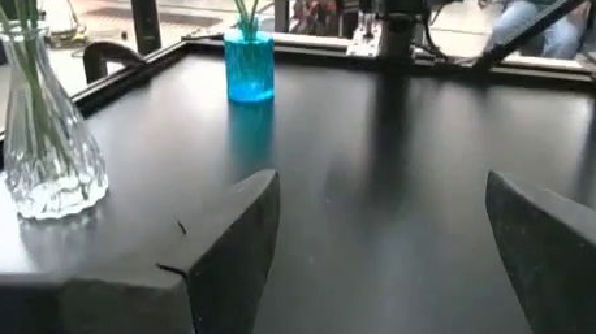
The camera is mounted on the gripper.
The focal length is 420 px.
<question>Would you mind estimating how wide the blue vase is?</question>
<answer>approximately 6.0 cm</answer>
